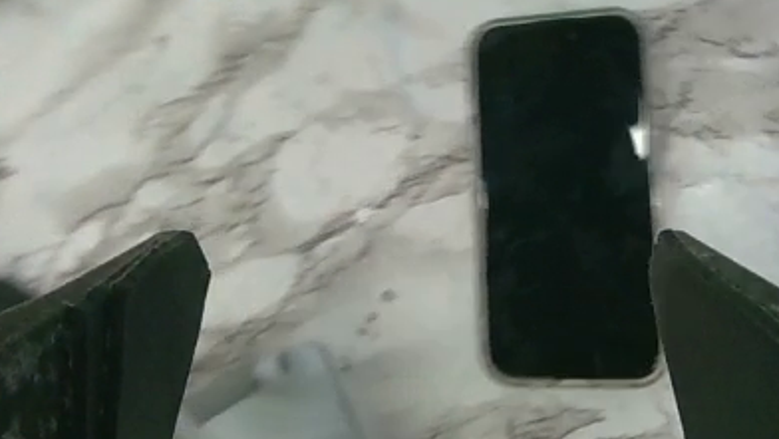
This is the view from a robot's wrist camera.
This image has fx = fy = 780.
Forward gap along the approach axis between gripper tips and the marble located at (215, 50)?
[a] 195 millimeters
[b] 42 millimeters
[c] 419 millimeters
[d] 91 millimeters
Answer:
a
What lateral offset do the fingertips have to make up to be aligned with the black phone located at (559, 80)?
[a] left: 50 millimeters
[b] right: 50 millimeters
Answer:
b
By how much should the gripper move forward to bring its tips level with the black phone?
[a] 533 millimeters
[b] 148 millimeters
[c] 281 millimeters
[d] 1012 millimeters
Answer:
b
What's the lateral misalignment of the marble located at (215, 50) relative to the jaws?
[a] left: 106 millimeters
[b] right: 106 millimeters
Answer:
a
